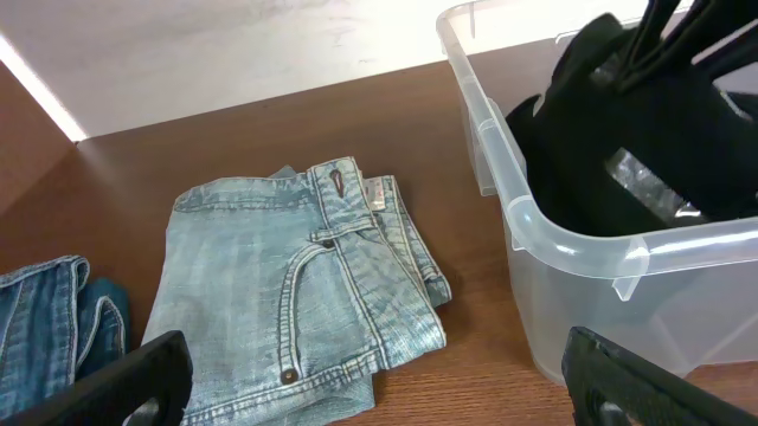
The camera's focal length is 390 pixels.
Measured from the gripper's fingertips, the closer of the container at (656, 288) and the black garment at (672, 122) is the container.
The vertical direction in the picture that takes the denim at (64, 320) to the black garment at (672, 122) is up.
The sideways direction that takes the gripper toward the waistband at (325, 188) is left.
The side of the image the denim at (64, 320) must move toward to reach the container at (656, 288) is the right.
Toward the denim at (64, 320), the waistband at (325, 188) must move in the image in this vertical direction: down.
